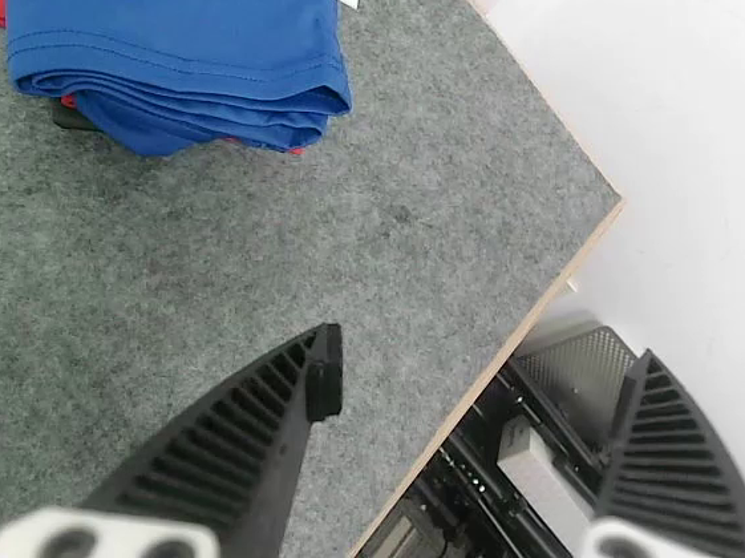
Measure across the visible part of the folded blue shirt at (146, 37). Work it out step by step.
Physical size ≈ 14.0 cm
Endpoints: (7, 37), (337, 37)
Apparent size = 337 − 7 = 330 px
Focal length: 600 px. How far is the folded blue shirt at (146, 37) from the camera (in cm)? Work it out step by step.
Distance from the camera = focal length × physical size / apparent size = 600 × 14.0 / 330 = 25.5 cm
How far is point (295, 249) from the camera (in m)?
0.323
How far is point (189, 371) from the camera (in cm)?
27.1
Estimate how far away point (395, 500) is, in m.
0.296
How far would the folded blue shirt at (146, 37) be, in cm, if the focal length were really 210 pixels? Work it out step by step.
Distance from the camera = focal length × physical size / apparent size = 210 × 14.0 / 330 = 8.9 cm
